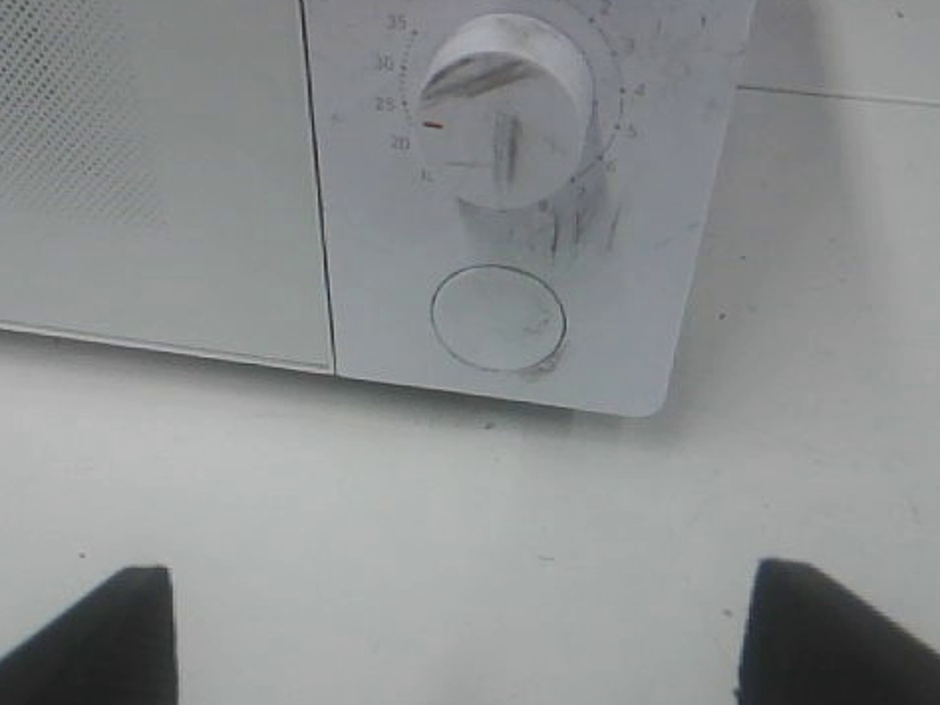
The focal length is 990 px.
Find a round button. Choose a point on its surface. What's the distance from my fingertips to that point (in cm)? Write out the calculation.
Where the fingertips would meet: at (461, 634), depth ~ 12.0 cm
Round button: at (501, 316), depth ~ 25.8 cm
Ahead = object depth - fingertip depth = 25.8 - 12.0 = 13.8 cm
Right of the fingertips ~ 1.1 cm
Down from the fingertips ~ -4.7 cm
Distance = sqrt(ahead**2 + right**2 + down**2) = sqrt(13.8**2 + 1.1**2 + (-4.7)**2) = 14.6 cm
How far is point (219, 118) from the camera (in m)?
0.235
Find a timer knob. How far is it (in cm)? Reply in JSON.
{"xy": [509, 108], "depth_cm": 20.1}
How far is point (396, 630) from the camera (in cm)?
24.1
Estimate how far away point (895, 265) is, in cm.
36.2
